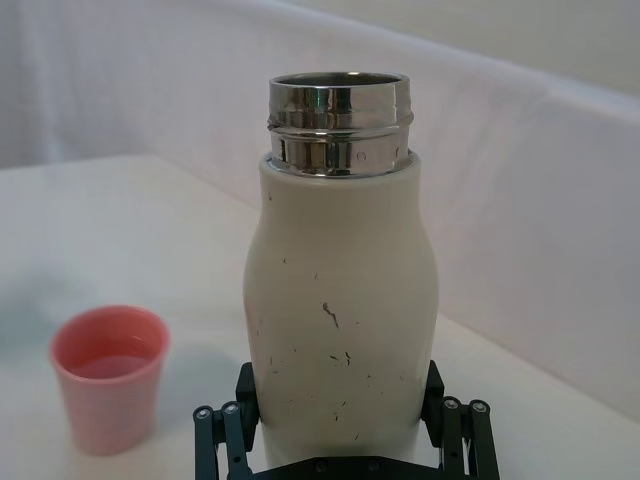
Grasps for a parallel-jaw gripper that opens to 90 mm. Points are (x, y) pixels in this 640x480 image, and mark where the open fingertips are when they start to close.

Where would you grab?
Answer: [[31, 381], [183, 359]]

